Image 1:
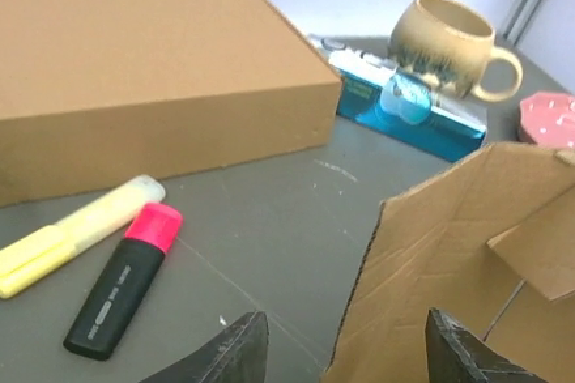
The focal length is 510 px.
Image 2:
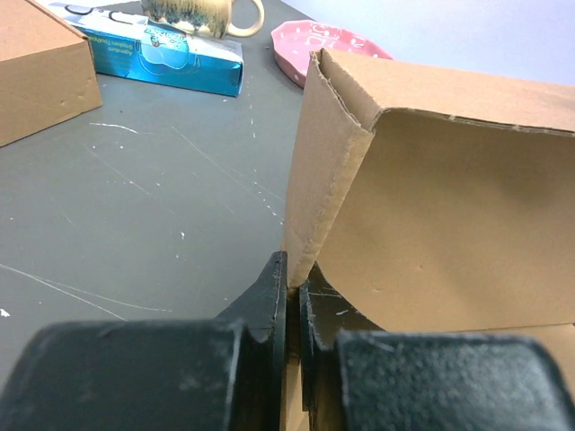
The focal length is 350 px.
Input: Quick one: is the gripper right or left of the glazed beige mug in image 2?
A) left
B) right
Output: B
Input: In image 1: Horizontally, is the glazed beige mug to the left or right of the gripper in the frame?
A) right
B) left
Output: A
